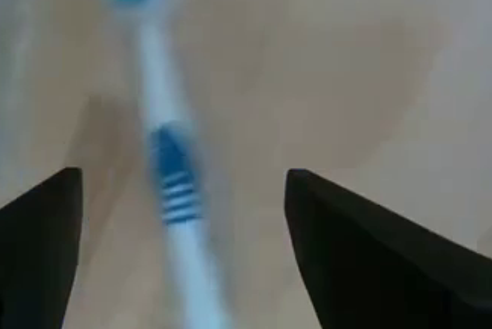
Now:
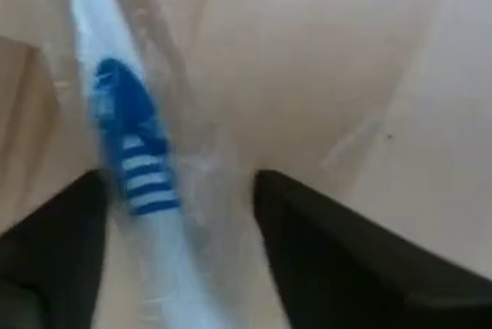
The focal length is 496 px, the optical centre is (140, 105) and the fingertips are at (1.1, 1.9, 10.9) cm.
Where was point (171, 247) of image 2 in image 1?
[194, 242]
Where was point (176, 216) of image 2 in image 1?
[198, 223]
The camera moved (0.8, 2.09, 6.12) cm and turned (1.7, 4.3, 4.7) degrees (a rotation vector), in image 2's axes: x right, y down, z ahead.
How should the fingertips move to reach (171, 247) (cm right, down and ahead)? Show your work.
Match in image 1: (194, 242)
Lens distortion: small
Without the rotation = (194, 242) rotated by (-1.7, -4.3, -4.7) degrees = (169, 254)
Parallax in y = 254 − 247 = 7 px, too small to triangulate
Estimated depth ≈ 10.8 cm
Right of the camera = (x − centre x) × depth / focal length = (171 − 140) × 10.8 / 496 = 0.7 cm
Down from the camera = (y − centre y) × depth / focal length = (247 − 105) × 10.8 / 496 = 3.1 cm
Offset = (right, down, depth) − fingertips = (0.7, 3.1, 10.8) − (1.1, 1.9, 10.9) = (-0.4, 1.2, -0.1) cm
Would closing now pinch that exact spot? maybe
